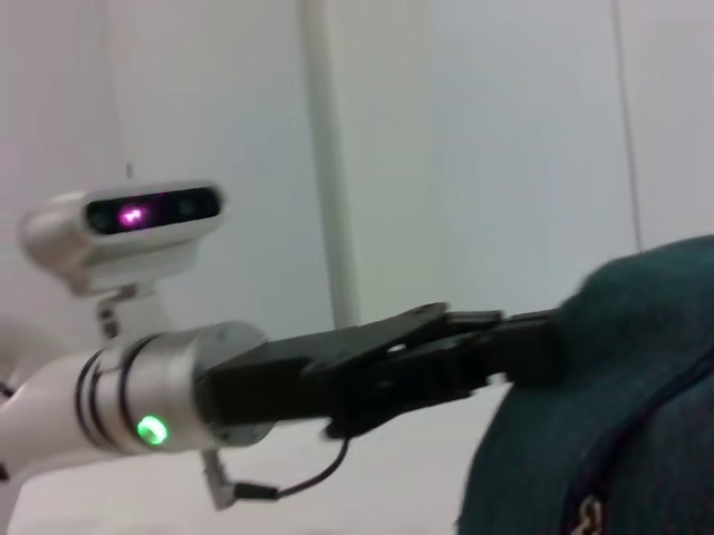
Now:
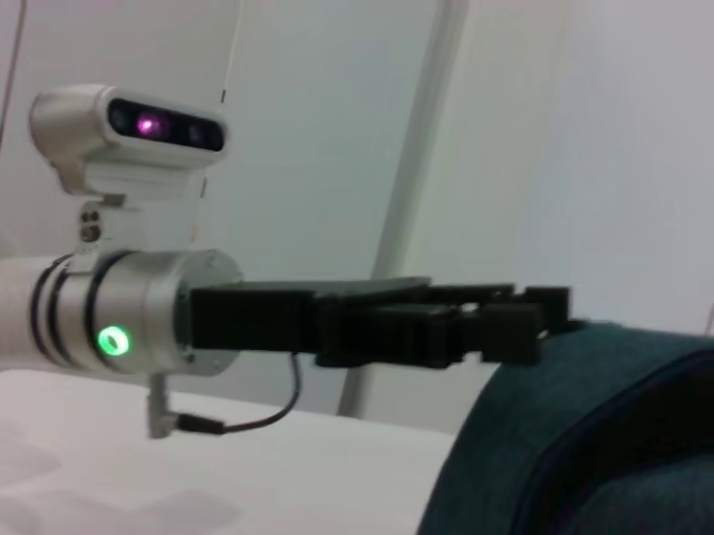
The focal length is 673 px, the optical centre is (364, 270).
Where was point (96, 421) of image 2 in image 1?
[134, 495]
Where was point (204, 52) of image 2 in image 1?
[103, 131]
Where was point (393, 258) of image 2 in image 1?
[347, 256]
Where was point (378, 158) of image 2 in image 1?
[300, 171]
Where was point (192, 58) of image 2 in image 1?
[93, 140]
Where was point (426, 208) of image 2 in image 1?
[361, 201]
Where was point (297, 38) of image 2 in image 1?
[184, 88]
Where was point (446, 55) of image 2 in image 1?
[327, 56]
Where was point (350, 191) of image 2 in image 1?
[286, 210]
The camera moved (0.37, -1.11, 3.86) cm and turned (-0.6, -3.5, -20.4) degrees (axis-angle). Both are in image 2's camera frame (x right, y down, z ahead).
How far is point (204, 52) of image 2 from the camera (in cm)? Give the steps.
Same point in image 1: (103, 131)
Lens distortion: small
Without the rotation = (103, 131) rotated by (0.6, 3.5, 20.4) degrees = (212, 53)
Parallax in x = 212 − 204 = 8 px, too small to triangulate
Depth ≈ 111.6 cm
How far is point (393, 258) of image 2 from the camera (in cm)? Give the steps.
Same point in image 1: (347, 256)
Lens distortion: small
Without the rotation = (347, 256) rotated by (0.6, 3.5, 20.4) degrees = (394, 251)
Parallax in y = 251 − 258 = -7 px, too small to triangulate
Depth ≈ 112.7 cm
